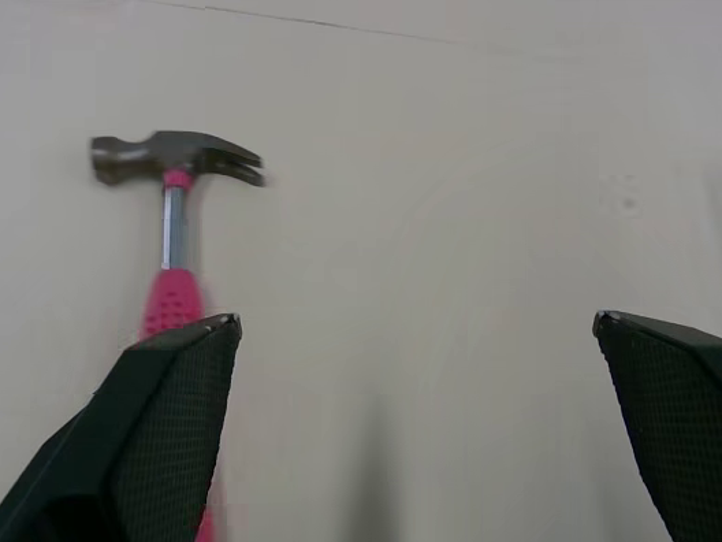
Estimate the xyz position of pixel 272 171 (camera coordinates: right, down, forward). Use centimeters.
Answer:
(-4.1, -4.6, 25.1)

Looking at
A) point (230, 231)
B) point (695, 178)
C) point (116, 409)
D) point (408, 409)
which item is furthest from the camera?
point (695, 178)

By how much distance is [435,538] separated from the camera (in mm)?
164

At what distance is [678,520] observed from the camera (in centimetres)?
7.3

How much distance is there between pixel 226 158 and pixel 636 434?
0.664 ft

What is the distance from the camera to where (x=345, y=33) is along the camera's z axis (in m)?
0.32

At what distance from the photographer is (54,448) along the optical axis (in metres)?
0.06

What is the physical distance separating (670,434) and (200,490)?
0.07 m

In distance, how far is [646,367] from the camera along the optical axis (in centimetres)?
8.2

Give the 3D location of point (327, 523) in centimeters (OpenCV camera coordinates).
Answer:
(-1.1, 8.0, 16.6)

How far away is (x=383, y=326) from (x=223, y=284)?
6.5 cm

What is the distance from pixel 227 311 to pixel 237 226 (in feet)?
0.14

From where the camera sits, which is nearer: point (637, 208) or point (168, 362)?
point (168, 362)

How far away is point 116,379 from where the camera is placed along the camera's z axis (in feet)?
0.23

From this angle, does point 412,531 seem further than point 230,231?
No

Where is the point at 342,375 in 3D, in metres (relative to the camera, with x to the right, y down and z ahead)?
(-0.007, 0.038, 0.195)

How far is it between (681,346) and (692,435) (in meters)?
0.01

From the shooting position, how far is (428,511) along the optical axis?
168 millimetres

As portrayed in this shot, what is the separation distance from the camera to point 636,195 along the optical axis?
0.25 metres

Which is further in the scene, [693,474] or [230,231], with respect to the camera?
[230,231]

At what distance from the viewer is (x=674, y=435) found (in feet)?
0.24

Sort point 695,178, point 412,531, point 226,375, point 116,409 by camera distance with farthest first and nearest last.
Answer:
point 695,178 > point 412,531 > point 226,375 > point 116,409

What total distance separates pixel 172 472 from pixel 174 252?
15.8 centimetres
